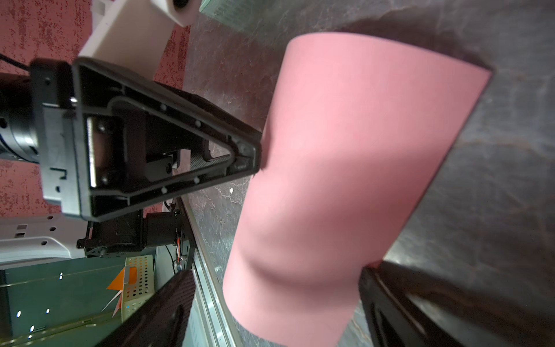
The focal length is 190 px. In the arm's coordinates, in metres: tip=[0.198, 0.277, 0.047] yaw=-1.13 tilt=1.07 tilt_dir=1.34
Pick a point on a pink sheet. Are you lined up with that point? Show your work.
Pink sheet: pixel (373, 103)
Going straight down, the gripper lands at: (328, 265)
Error right in the image ≈ 0.043 m
Error up in the image ≈ 0.074 m
Image right, in the arm's axes = (cos(yaw), sin(yaw)) = (cos(-1.13), sin(-1.13)) = (0.427, -0.904)
Image up, in the arm's axes = (-sin(yaw), cos(yaw)) = (0.904, 0.427)
Move = error right × image right + error up × image up = 0.043 × (0.427, -0.904) + 0.074 × (0.904, 0.427) = (0.085, -0.007) m
Target = tip + move = (0.198, 0.277) + (0.085, -0.007) = (0.283, 0.270) m
Distance to move = √(0.085² + (-0.007)²) = 0.085 m
Lined up (within 0.02 m)? 0.085 ≥ 0.02, so no
